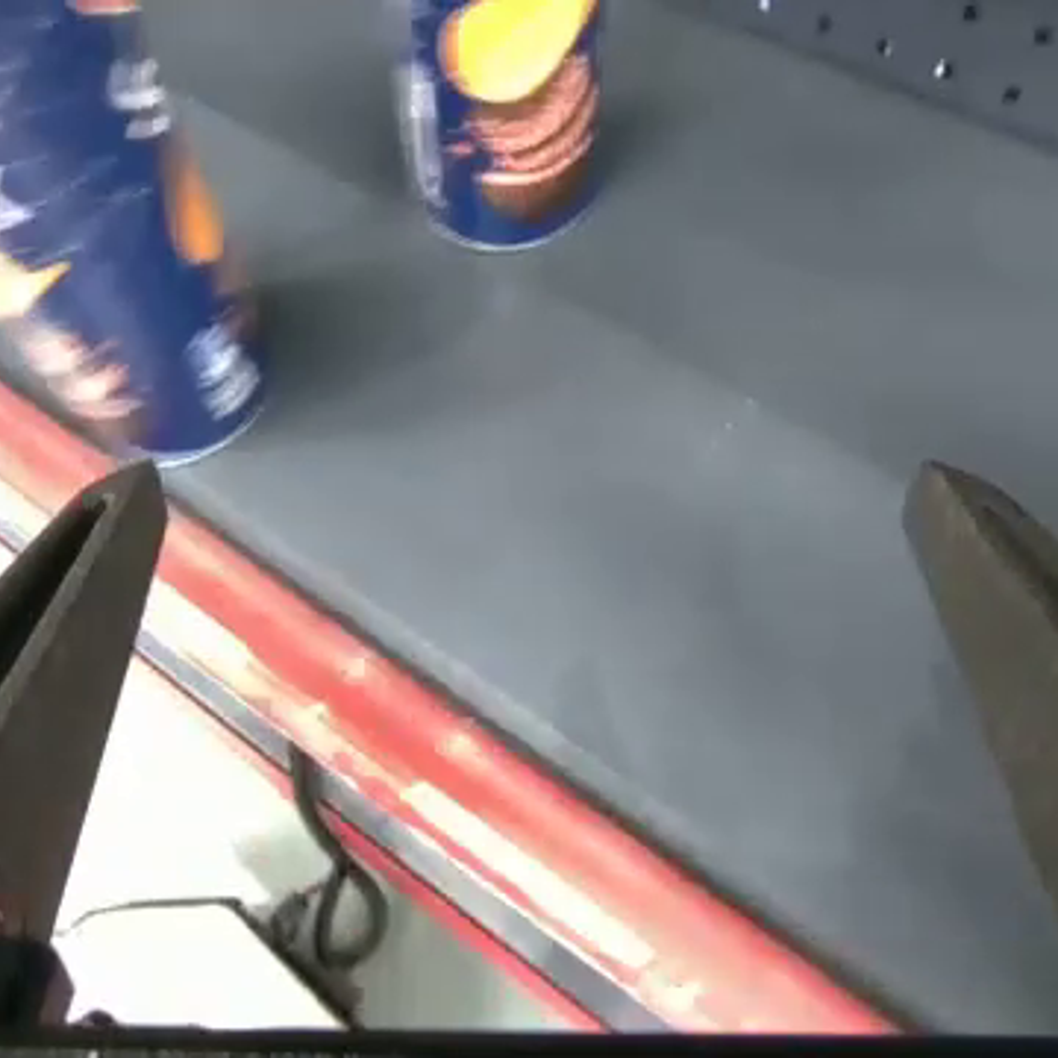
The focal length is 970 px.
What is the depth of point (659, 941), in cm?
25.3
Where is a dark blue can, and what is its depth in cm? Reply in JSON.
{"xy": [501, 74], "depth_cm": 28.4}
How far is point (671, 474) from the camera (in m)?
0.30
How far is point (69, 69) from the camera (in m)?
0.20
